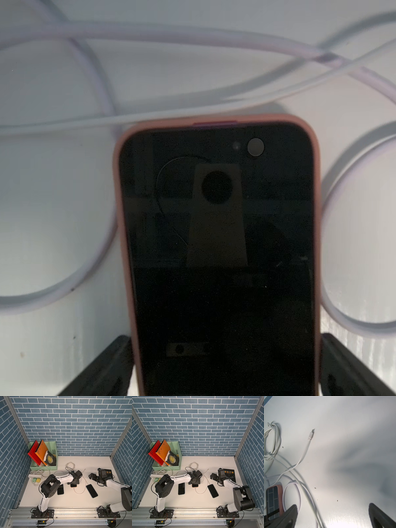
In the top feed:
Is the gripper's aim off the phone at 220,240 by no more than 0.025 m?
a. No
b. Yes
a
